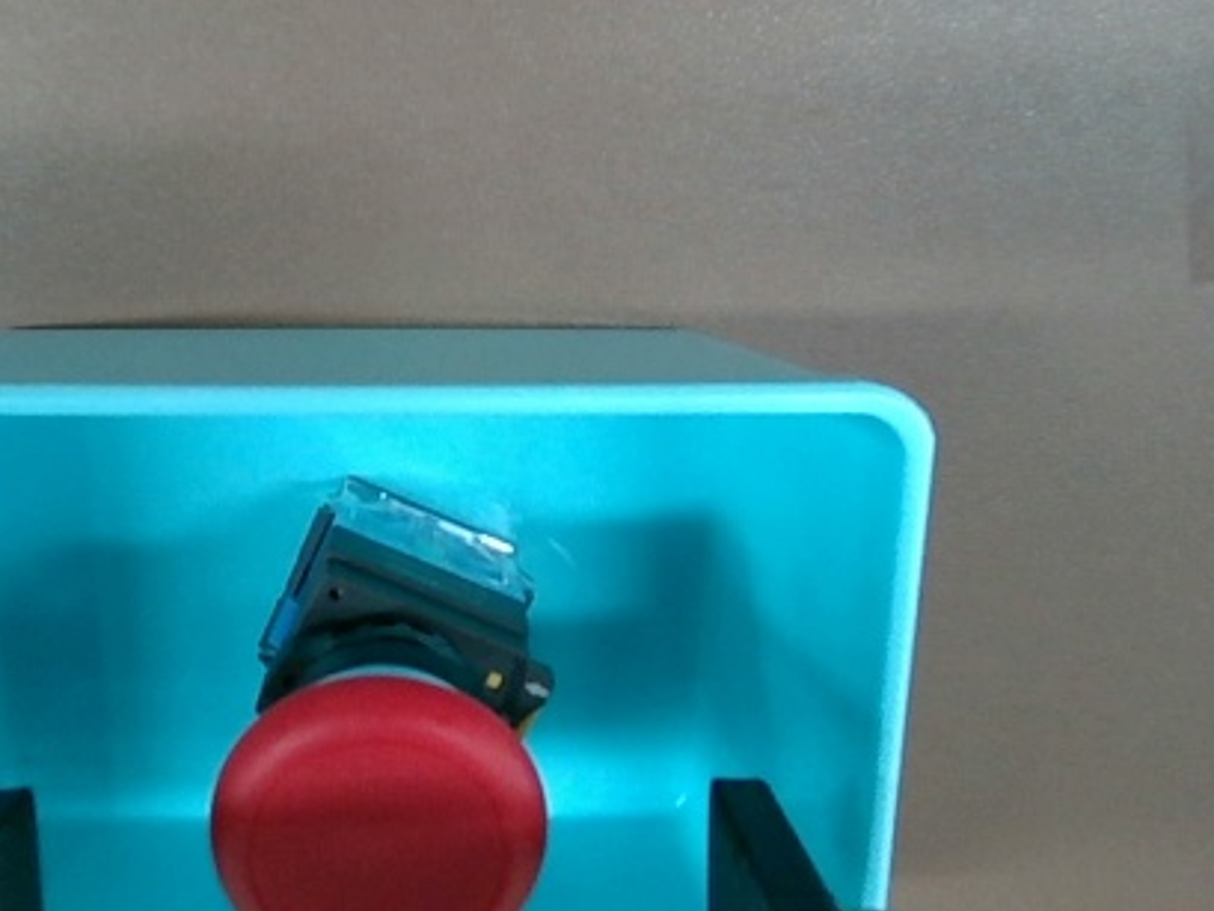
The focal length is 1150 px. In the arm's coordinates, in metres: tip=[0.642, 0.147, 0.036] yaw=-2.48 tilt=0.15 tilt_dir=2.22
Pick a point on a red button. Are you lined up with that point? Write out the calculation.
Red button: at (378, 811)
Going straight down, the gripper lands at: (379, 812)
Offset right in the picture ≈ 0.002 m
Offset up in the picture ≈ 0.024 m
Picture right, in the arm's axes = (cos(yaw), sin(yaw)) = (cos(-2.48), sin(-2.48)) = (-0.789, -0.614)
Picture up, in the arm's axes = (-sin(yaw), cos(yaw)) = (0.614, -0.789)
Move = offset right × picture right + offset up × picture up = 0.002 × (-0.789, -0.614) + 0.024 × (0.614, -0.789) = (0.013, -0.020) m
Target = tip + move = (0.642, 0.147) + (0.013, -0.020) = (0.655, 0.127) m
Length of the move = √(0.013² + (-0.020)²) = 0.024 m
Lined up (within 0.02 m)? 0.024 ≥ 0.02, so no
